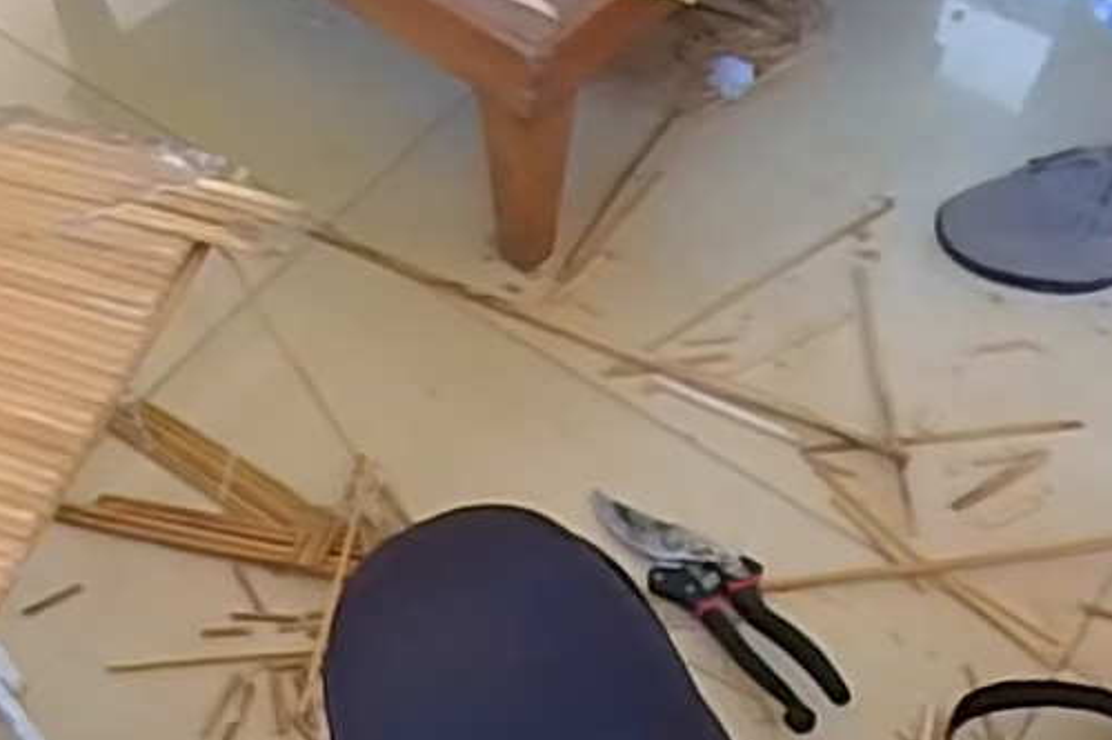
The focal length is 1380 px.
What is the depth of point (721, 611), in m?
0.85
